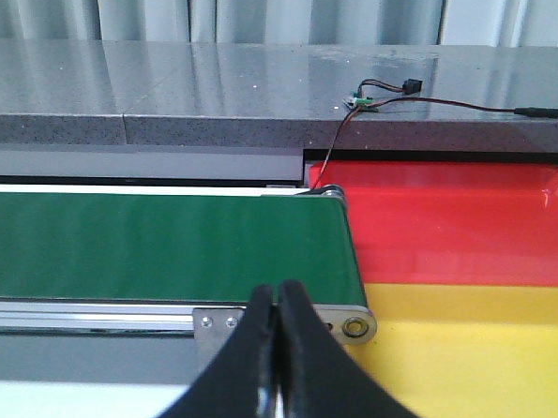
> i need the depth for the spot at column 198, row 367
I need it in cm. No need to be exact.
32 cm
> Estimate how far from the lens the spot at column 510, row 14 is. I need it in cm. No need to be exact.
103 cm
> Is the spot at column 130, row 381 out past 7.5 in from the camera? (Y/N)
Y
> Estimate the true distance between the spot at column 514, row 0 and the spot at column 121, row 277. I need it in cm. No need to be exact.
107 cm
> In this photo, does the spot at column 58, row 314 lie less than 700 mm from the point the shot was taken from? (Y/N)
Y
